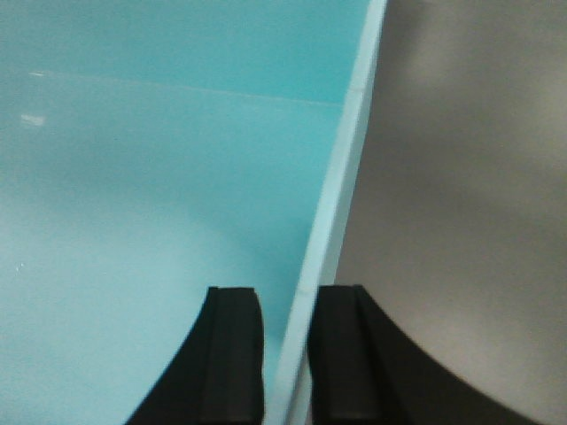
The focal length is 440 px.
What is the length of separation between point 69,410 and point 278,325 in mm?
100

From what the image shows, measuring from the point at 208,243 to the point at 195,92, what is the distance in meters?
0.081

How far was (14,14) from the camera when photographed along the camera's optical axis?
0.724 feet

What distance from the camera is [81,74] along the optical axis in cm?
23.8

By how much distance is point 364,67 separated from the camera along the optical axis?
0.118 m

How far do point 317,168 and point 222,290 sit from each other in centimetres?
12.8

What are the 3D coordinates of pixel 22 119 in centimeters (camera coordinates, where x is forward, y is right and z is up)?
(23.6, -13.9, 4.2)

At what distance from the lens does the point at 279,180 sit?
0.718 feet

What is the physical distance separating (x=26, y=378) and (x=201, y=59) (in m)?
0.170

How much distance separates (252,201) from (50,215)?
98mm

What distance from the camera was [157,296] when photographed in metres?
0.204

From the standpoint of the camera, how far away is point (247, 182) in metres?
0.214

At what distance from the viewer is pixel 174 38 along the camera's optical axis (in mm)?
219

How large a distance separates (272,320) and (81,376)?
0.299ft

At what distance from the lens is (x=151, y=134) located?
220 mm

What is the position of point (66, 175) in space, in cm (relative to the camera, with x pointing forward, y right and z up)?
(21.8, -10.7, 1.1)

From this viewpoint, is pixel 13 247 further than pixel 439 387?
Yes

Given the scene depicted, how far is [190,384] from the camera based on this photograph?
0.076 m

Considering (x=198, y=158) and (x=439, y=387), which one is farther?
(x=198, y=158)

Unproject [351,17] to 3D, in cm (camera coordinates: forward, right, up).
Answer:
(18.4, 2.8, 7.5)
